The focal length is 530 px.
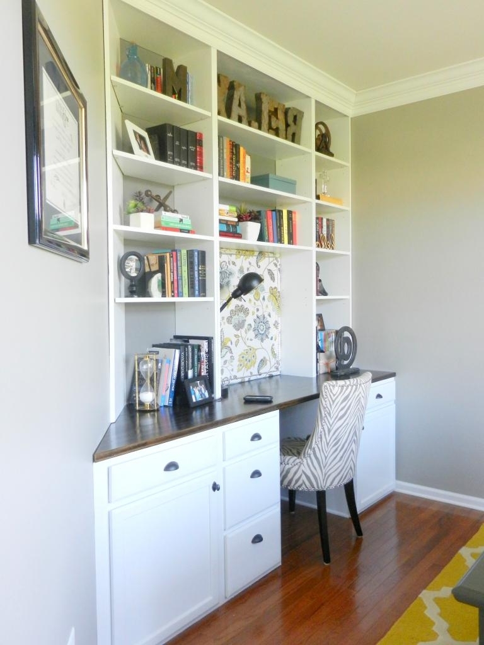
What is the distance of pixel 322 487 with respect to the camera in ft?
8.49

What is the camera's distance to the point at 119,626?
1776 mm

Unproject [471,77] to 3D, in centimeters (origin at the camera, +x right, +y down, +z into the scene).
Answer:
(136, -146, 313)

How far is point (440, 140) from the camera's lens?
3.29 m

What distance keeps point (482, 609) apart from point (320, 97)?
9.82ft

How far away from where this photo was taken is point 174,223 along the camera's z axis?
2463mm

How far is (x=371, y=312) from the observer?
3.61 m

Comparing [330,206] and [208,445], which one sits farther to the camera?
[330,206]

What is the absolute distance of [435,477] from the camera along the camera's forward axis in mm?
3357

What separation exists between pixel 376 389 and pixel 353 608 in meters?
1.37

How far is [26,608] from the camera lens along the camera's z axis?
3.12 feet

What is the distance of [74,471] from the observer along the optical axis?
1393 mm

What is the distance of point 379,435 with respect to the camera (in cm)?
329

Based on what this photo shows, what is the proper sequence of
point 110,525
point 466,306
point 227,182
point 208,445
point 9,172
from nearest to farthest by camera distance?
point 9,172 → point 110,525 → point 208,445 → point 227,182 → point 466,306

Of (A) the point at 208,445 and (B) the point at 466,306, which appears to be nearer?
(A) the point at 208,445

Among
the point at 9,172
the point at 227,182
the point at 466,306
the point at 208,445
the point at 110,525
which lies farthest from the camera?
the point at 466,306

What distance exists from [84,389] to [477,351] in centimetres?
250

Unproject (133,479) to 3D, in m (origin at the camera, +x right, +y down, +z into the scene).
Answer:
(-0.38, 0.55, 1.84)

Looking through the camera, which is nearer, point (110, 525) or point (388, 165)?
point (110, 525)

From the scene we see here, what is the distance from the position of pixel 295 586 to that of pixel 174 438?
3.26 ft

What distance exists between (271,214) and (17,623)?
257 cm

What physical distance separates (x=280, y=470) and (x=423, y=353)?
1.35 metres

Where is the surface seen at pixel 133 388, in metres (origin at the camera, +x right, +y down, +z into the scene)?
(-0.52, 0.31, 2.50)
